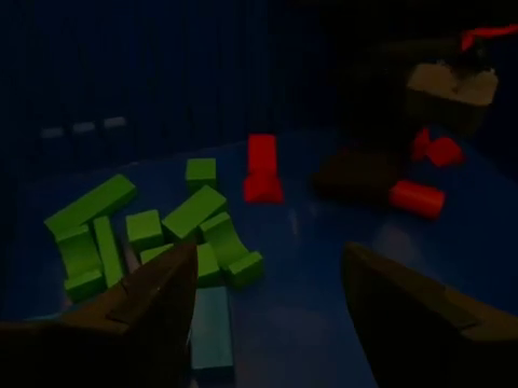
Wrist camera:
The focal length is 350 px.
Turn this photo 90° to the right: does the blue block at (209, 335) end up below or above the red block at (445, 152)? Above
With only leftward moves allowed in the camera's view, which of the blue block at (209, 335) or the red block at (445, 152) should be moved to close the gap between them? The red block
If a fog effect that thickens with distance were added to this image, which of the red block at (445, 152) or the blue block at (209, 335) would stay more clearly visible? The blue block
